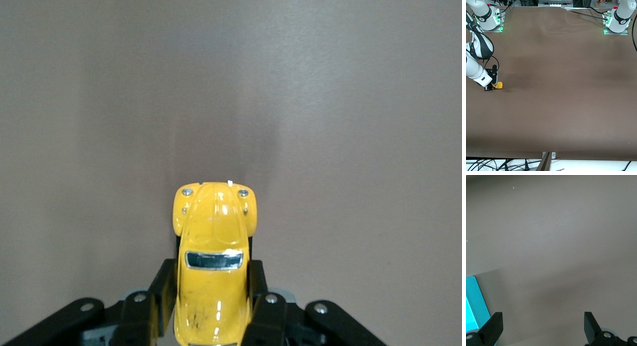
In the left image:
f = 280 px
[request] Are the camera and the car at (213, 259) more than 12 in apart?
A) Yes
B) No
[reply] B)
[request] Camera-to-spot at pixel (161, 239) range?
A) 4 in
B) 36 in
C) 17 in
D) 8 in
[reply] D)
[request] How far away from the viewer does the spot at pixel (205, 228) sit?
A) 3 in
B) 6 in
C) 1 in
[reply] B)
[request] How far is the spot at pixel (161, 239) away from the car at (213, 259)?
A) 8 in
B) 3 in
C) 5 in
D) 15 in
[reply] B)
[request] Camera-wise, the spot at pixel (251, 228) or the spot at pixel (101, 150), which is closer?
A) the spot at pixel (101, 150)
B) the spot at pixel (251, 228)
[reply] B)
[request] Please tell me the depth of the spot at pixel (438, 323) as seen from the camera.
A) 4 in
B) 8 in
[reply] B)
